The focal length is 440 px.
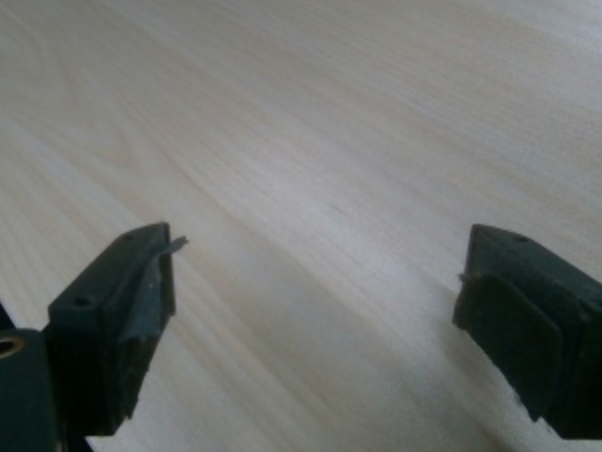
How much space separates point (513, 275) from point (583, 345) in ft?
0.054

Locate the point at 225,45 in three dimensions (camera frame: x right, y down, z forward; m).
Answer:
(-0.032, -0.076, 0.180)

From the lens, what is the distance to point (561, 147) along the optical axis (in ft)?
0.450

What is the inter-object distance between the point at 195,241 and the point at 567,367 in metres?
0.108

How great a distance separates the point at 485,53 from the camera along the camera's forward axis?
15.7cm

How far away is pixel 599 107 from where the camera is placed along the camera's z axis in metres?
0.141

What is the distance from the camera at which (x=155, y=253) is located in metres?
0.086

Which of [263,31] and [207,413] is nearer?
[207,413]

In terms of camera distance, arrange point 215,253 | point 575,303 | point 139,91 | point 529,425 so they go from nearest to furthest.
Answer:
point 575,303, point 529,425, point 215,253, point 139,91

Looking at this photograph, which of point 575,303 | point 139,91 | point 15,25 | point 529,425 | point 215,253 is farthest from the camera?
point 15,25

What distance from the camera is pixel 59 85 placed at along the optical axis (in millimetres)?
186

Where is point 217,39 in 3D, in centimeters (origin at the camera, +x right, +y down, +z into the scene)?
(-3.6, -8.0, 18.2)

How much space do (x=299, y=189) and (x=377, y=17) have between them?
0.268 ft

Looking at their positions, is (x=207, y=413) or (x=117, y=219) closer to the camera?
(x=207, y=413)

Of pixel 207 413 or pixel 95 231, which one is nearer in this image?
pixel 207 413

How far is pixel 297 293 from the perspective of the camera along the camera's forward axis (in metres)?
0.131

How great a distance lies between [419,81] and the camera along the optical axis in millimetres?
156

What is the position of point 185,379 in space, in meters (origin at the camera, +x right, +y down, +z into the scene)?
(-0.034, 0.044, 0.125)

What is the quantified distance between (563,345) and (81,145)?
0.171m

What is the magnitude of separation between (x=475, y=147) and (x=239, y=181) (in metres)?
0.078

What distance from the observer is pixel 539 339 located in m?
0.071

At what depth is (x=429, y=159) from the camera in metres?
0.143

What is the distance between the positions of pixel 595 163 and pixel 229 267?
0.115m
